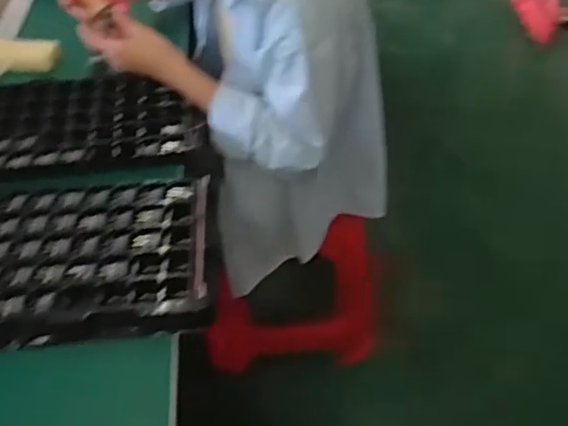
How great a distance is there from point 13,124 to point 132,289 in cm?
35.5

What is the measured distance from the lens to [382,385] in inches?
60.24

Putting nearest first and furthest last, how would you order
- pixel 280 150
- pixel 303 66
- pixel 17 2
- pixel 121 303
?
pixel 121 303
pixel 303 66
pixel 280 150
pixel 17 2

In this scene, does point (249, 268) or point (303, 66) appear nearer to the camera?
point (303, 66)

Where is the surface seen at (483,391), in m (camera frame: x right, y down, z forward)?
(0.497, 0.443, 1.395)

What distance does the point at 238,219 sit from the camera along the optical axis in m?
0.98

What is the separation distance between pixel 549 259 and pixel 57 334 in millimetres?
1879

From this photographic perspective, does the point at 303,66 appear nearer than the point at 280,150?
Yes

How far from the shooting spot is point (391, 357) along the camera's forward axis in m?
1.54

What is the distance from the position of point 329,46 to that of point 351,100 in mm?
129

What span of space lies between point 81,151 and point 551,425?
45.98 inches

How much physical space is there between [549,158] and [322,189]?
1650 millimetres

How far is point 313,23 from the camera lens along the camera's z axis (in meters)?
0.67

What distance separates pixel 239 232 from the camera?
99.5 cm

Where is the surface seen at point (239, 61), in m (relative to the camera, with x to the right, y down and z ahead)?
(-0.060, -0.208, 0.771)

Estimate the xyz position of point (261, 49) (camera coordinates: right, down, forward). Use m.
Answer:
(-0.028, -0.214, 0.729)

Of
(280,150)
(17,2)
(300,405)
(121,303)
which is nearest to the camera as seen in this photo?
(121,303)

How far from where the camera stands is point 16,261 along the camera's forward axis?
0.63 metres

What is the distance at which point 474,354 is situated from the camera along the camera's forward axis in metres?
1.43

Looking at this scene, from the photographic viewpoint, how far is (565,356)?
1279mm

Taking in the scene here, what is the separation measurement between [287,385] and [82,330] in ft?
2.61

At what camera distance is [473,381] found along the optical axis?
141.4 centimetres

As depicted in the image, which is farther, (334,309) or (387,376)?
(387,376)
